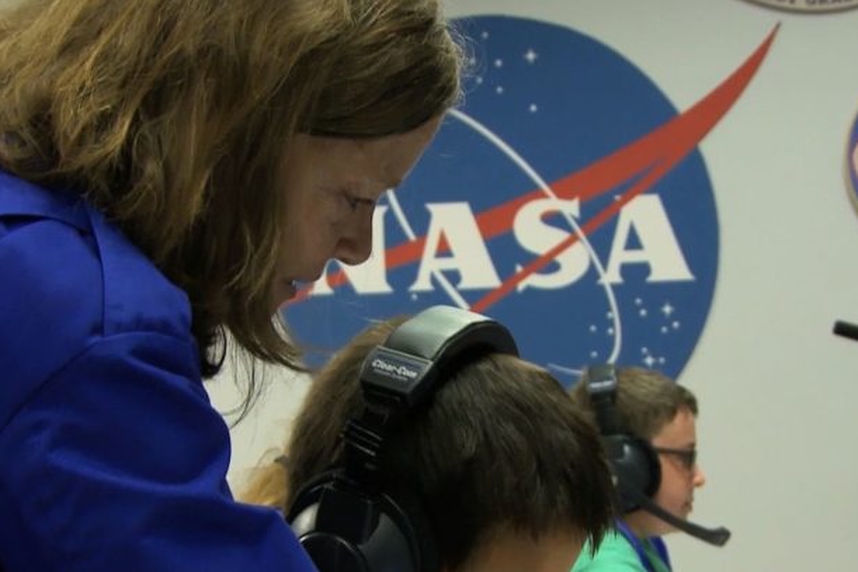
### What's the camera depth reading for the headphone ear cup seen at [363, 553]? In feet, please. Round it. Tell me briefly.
Around 4 feet.

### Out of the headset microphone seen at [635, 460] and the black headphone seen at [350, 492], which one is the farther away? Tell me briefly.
I think the headset microphone.

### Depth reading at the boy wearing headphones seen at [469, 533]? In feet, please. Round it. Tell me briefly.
The depth is 5 feet.

